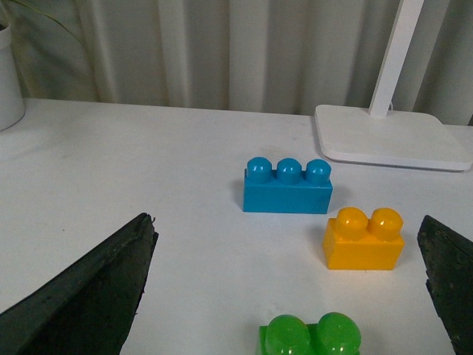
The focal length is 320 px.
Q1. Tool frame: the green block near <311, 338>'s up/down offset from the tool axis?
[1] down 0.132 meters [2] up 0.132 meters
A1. [1] down 0.132 meters

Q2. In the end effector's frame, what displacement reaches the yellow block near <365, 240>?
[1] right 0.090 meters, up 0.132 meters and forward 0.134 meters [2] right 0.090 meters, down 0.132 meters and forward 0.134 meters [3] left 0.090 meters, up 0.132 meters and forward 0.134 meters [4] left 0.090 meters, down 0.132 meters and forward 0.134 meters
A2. [2] right 0.090 meters, down 0.132 meters and forward 0.134 meters

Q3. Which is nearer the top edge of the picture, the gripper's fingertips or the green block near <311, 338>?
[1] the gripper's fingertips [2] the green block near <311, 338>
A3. [1] the gripper's fingertips

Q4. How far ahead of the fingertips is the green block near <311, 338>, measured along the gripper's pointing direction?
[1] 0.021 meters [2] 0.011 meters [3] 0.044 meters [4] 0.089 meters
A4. [3] 0.044 meters

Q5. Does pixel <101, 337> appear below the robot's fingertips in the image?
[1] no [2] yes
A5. [2] yes

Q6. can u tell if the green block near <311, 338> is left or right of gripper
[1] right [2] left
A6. [1] right

